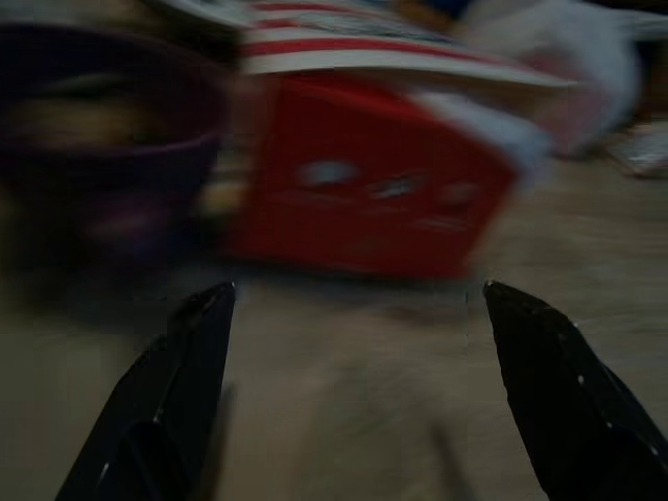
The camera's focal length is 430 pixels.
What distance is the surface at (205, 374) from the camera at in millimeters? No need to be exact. The depth is 84 millimetres.
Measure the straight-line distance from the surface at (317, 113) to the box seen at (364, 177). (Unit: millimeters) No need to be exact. Straight line: 34 millimetres.
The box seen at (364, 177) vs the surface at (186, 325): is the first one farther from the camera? yes
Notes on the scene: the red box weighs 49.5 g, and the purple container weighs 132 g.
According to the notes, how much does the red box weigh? 49.5 g
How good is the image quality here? The photo is dark and blurry.
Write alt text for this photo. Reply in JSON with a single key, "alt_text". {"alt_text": "Dim, blurry view between two black gripper fingers of a red box and a dark purple container on a pale surface."}
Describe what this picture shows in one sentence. Two black gripper fingers reach over a pale surface toward a red box with a red-and-white striped item above it, a dark purple container to the left and a whitish plastic-looking bundle at the back right.
